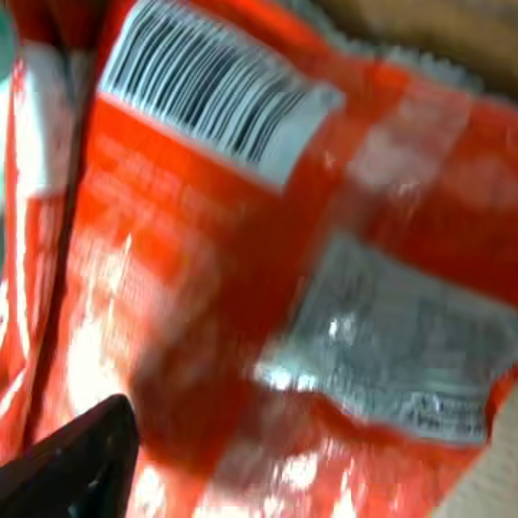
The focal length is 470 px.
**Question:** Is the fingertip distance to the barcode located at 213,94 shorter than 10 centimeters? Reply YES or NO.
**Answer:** YES

